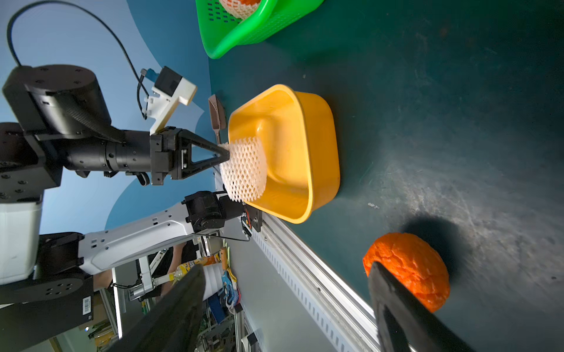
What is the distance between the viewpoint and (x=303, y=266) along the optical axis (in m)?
0.374

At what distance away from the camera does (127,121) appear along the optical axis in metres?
0.633

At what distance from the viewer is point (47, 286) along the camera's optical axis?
33.9 cm

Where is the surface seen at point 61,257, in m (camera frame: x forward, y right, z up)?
(0.355, -0.397, -0.155)

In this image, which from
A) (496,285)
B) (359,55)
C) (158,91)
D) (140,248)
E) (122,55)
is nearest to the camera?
(496,285)

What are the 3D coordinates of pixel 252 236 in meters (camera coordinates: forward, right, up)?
(0.561, -0.083, -0.189)

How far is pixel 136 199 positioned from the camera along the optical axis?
2.321 ft

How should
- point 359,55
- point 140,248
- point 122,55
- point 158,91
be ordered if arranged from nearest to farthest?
1. point 359,55
2. point 158,91
3. point 140,248
4. point 122,55

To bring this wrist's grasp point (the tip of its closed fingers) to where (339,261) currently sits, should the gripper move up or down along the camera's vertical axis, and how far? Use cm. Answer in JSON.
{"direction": "down", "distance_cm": 8.1}

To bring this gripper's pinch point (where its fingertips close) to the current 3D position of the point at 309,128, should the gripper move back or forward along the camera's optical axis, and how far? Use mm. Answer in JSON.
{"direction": "forward", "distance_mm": 123}

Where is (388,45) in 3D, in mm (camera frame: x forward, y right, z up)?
(191, 103, 108)

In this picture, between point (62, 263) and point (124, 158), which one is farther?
point (62, 263)

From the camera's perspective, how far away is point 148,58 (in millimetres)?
610

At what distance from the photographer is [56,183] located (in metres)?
0.263

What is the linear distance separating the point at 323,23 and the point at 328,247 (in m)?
0.290

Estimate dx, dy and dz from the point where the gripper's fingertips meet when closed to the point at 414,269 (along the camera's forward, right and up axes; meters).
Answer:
(0.061, 0.103, -0.026)

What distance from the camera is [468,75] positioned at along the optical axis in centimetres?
14.8

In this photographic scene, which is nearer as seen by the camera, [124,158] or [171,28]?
[124,158]

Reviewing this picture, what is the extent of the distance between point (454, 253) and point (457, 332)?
0.071 metres

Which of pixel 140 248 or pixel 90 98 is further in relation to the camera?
pixel 140 248

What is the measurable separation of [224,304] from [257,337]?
0.292m

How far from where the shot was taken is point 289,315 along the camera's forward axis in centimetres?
44.5

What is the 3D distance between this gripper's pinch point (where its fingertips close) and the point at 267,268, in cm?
46.1

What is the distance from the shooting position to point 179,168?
282 millimetres

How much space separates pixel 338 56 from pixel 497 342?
288 millimetres

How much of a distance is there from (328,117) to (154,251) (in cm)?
49.9

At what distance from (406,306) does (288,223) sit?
334 mm
